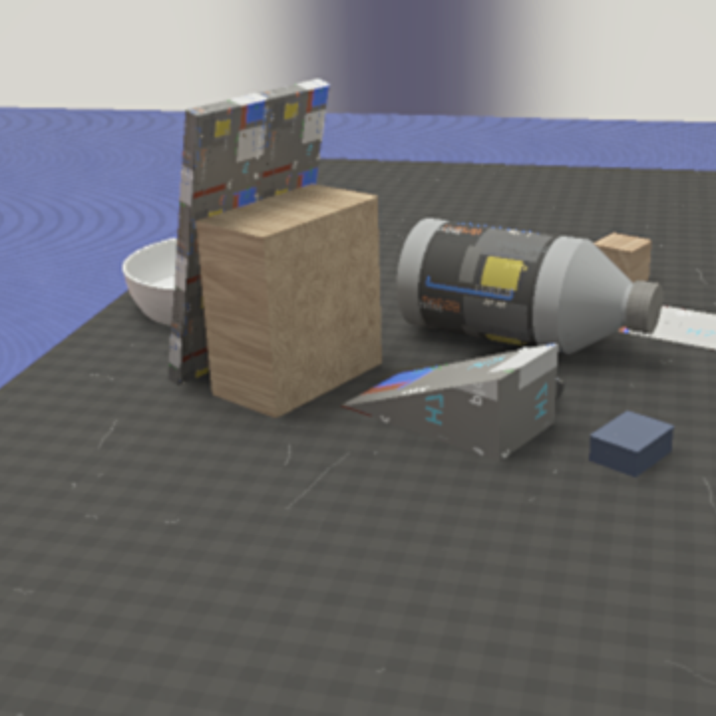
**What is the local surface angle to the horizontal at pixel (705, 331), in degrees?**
About 0 degrees

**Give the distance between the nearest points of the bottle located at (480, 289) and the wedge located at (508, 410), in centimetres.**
About 5.2 cm

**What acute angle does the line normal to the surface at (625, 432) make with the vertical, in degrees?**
About 0 degrees

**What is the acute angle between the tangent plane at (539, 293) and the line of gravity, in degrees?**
About 19 degrees

